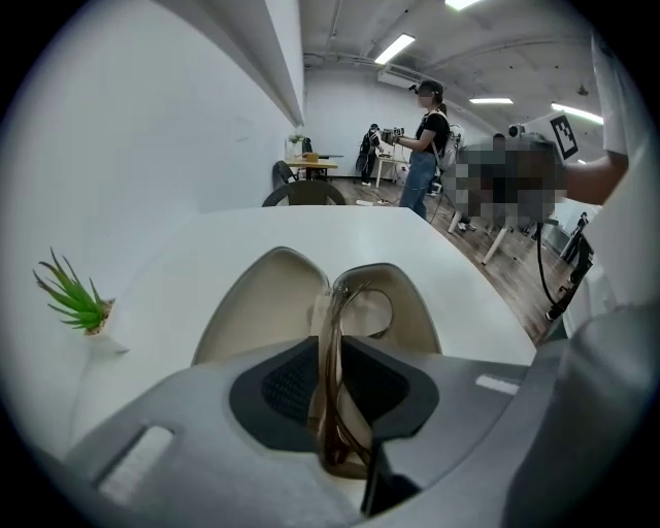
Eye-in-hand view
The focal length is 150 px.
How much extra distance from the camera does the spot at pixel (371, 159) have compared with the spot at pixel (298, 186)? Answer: 2.58 metres.
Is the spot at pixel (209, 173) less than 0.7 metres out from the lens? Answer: Yes.
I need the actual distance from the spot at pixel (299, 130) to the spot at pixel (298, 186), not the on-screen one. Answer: 3.48 metres.
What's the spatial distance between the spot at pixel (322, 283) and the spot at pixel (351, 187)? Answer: 3.90 metres.
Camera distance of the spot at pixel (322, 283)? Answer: 0.17 metres.
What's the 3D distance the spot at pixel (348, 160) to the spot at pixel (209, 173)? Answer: 4.63 metres.
